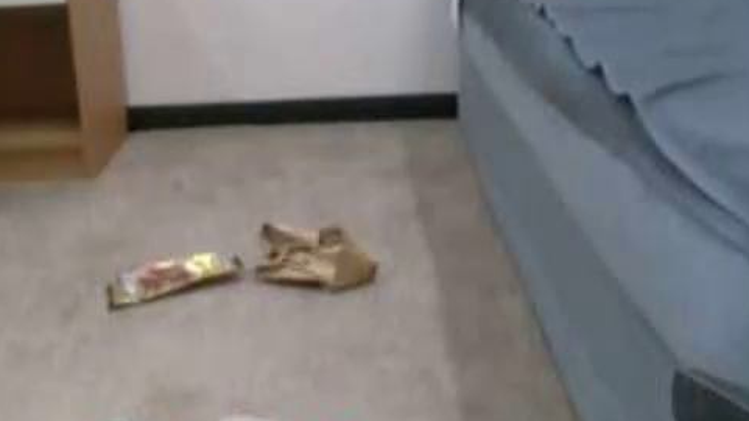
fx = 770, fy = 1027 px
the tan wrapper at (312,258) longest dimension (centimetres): 17.3
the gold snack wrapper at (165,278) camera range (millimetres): 1142
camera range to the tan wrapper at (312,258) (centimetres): 113.2
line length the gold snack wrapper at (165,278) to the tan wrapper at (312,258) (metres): 0.220
